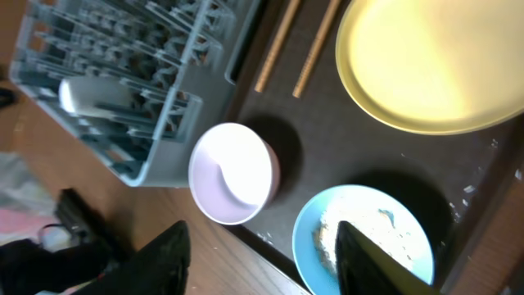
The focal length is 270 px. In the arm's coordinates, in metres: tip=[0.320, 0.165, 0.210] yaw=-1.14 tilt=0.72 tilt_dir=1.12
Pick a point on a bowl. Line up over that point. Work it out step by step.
Bowl: pixel (366, 197)
Going straight down, the gripper lands at: (357, 199)
Error right in the image ≈ 0.008 m
Error up in the image ≈ 0.003 m
Image right, in the arm's axes = (cos(yaw), sin(yaw)) = (cos(-1.14), sin(-1.14)) = (0.418, -0.909)
Image up, in the arm's axes = (-sin(yaw), cos(yaw)) = (0.909, 0.418)
Move = error right × image right + error up × image up = 0.008 × (0.418, -0.909) + 0.003 × (0.909, 0.418) = (0.006, -0.006) m
Target = tip + move = (0.320, 0.165) + (0.006, -0.006) = (0.326, 0.159) m
Length of the move = √(0.006² + (-0.006)²) = 0.008 m
Already lined up (within 0.02 m)? 0.008 < 0.02, so yes
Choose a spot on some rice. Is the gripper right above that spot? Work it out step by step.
Rice: pixel (372, 220)
Going straight down, the gripper lands at: (357, 199)
Error right in the image ≈ 0.011 m
Error up in the image ≈ -0.022 m
Image right, in the arm's axes = (cos(yaw), sin(yaw)) = (cos(-1.14), sin(-1.14)) = (0.418, -0.909)
Image up, in the arm's axes = (-sin(yaw), cos(yaw)) = (0.909, 0.418)
Move = error right × image right + error up × image up = 0.011 × (0.418, -0.909) + (-0.022) × (0.909, 0.418) = (-0.015, -0.019) m
Target = tip + move = (0.320, 0.165) + (-0.015, -0.019) = (0.305, 0.146) m
Length of the move = √((-0.015)² + (-0.019)²) = 0.024 m
Lined up (within 0.02 m)? 0.024 ≥ 0.02, so no
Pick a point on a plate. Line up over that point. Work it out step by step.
Plate: pixel (430, 56)
Going straight down, the gripper lands at: (357, 199)
Error right in the image ≈ 0.071 m
Error up in the image ≈ 0.141 m
Image right, in the arm's axes = (cos(yaw), sin(yaw)) = (cos(-1.14), sin(-1.14)) = (0.418, -0.909)
Image up, in the arm's axes = (-sin(yaw), cos(yaw)) = (0.909, 0.418)
Move = error right × image right + error up × image up = 0.071 × (0.418, -0.909) + 0.141 × (0.909, 0.418) = (0.158, -0.006) m
Target = tip + move = (0.320, 0.165) + (0.158, -0.006) = (0.478, 0.159) m
Length of the move = √(0.158² + (-0.006)²) = 0.158 m
Already lined up (within 0.02 m)? 0.158 ≥ 0.02, so no
